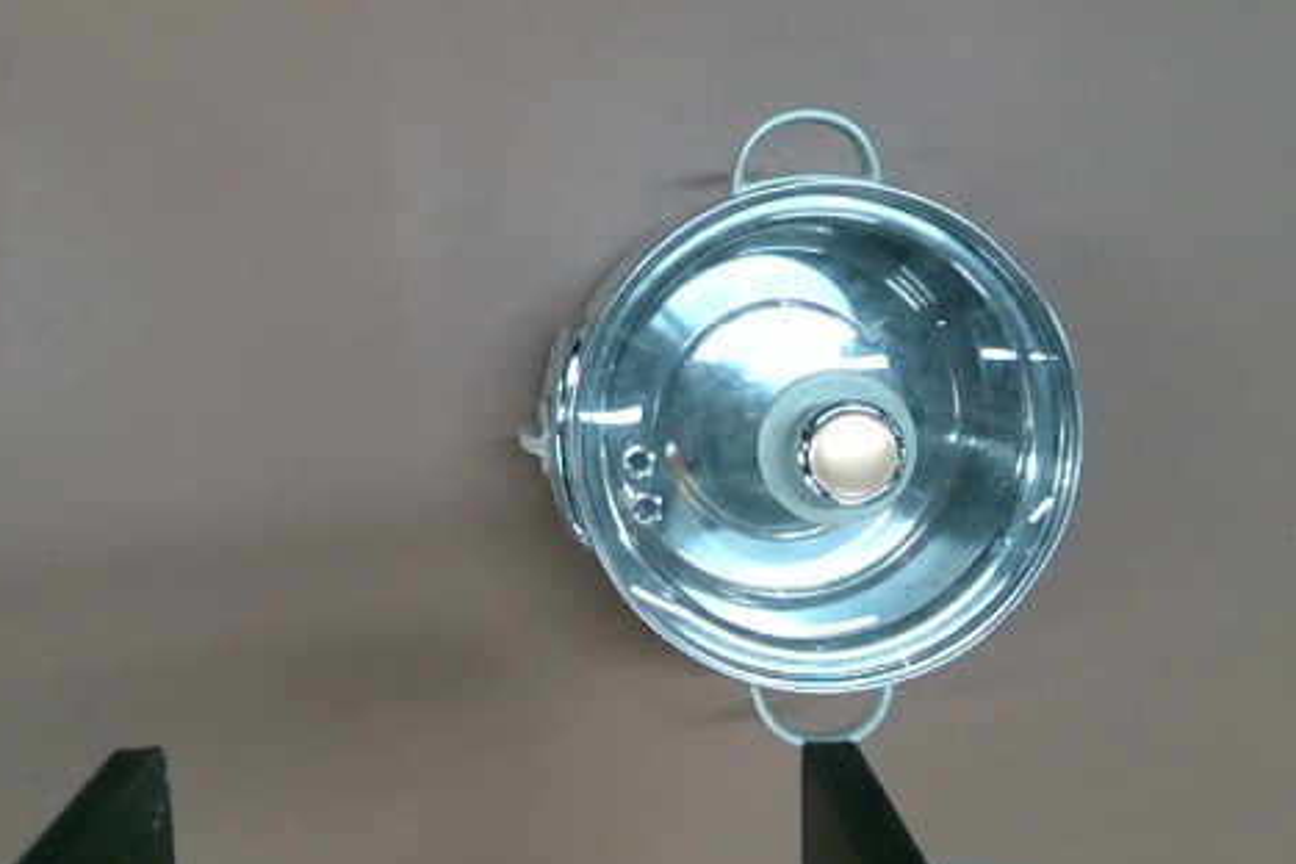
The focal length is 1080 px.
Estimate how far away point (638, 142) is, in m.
0.63
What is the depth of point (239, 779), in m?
0.65
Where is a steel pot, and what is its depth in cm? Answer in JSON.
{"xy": [807, 438], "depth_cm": 46.1}
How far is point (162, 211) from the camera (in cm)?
63.2
